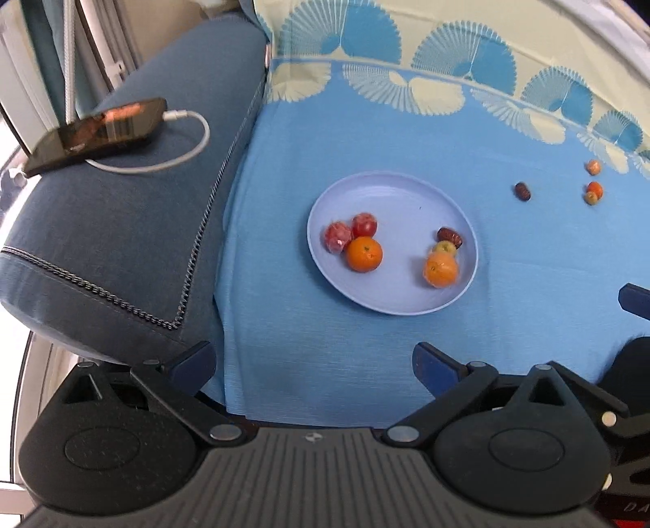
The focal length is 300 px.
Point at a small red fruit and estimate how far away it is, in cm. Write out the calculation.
Position in the image: (364, 224)
Edges: (351, 225), (377, 224)
Size in pixels = √((377 - 351)² + (225 - 224)²) = 26 px
True size ≈ 2.9 cm
Distance = focal length × true size / size in pixels = 300 × 2.9 / 26 = 33.5 cm
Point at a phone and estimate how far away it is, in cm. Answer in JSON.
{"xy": [129, 125], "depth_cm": 21.9}
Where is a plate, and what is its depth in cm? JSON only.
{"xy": [409, 208], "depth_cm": 37.8}
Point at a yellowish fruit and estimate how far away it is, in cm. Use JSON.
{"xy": [445, 246], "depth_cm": 32.6}
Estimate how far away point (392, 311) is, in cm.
28.8
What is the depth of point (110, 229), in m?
0.196
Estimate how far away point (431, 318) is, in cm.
30.4
